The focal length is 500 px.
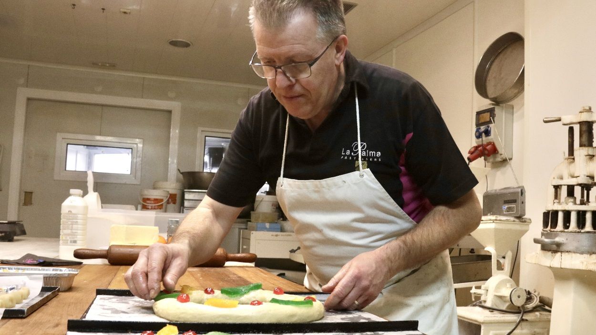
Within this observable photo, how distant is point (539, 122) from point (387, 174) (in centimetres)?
161

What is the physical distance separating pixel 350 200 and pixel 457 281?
1695 mm

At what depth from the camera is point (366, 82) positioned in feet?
4.48

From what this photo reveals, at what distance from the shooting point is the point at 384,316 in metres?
1.31

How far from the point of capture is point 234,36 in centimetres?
468

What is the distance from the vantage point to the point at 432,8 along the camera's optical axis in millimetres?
4004

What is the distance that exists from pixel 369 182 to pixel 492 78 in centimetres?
239

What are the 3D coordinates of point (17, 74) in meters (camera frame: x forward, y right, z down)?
(5.65, -3.15, -1.05)

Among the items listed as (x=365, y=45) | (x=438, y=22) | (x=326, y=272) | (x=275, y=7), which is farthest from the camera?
(x=365, y=45)

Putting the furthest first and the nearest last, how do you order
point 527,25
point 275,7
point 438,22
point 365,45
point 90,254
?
point 365,45
point 438,22
point 527,25
point 90,254
point 275,7

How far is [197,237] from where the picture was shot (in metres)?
1.41

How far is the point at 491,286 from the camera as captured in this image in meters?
2.26

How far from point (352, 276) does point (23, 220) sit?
218 inches

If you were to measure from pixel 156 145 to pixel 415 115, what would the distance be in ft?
17.1

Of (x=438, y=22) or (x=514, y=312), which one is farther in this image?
(x=438, y=22)

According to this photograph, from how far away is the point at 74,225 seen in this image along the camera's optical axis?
2.27 m

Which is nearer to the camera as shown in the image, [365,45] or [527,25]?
[527,25]

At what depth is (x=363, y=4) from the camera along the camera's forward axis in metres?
3.93

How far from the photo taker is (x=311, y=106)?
1300 mm

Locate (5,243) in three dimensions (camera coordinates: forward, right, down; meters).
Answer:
(3.14, -1.82, 0.47)

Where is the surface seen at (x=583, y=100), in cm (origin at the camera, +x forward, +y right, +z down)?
(235, 134, -31)

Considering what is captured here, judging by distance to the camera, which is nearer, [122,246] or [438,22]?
[122,246]

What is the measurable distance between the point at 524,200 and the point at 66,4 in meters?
3.72
